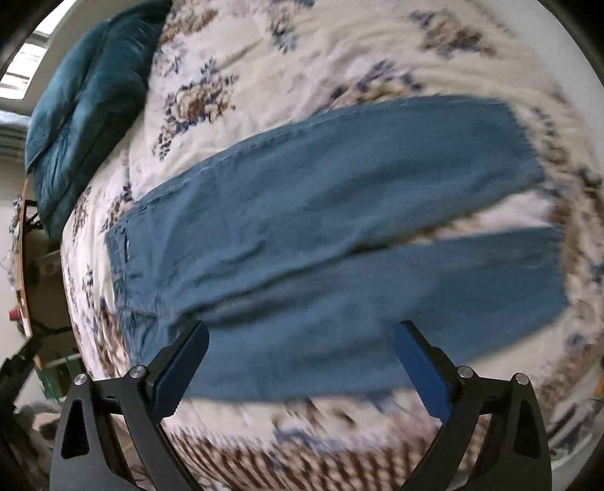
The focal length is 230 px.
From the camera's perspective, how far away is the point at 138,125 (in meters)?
0.38

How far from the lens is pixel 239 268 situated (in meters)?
0.30

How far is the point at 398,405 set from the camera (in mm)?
269

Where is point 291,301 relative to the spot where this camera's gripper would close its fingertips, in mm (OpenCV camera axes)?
(-11, 24, 157)

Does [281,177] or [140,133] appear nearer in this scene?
[281,177]

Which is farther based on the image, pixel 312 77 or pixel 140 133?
pixel 140 133

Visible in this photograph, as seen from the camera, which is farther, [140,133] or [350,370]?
[140,133]

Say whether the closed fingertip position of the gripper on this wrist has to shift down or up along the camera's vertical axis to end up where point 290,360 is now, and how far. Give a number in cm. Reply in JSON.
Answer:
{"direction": "down", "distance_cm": 10.9}

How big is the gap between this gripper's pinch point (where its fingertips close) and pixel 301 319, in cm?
16.3

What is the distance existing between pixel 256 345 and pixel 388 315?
18.2 centimetres

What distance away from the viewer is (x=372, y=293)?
26.3 cm

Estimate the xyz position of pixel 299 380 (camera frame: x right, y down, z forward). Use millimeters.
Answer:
(-1, 177, 291)

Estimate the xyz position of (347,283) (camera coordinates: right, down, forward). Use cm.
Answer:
(5.7, 3.4, 27.0)

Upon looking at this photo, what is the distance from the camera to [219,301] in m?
0.31

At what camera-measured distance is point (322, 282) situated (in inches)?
10.90

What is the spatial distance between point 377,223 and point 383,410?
27.4cm

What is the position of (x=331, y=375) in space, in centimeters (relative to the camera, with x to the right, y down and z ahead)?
(4.3, 16.4, 28.0)

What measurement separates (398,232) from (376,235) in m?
0.03

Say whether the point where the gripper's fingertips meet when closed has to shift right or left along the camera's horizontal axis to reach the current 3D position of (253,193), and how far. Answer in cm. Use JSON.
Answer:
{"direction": "left", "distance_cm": 6.1}

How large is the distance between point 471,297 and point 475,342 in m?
0.07

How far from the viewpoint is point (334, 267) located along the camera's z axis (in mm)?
273

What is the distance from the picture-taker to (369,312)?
26.6 cm

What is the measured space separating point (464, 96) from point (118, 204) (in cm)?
65.6

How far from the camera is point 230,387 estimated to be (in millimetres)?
316

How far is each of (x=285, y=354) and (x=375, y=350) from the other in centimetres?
11.9
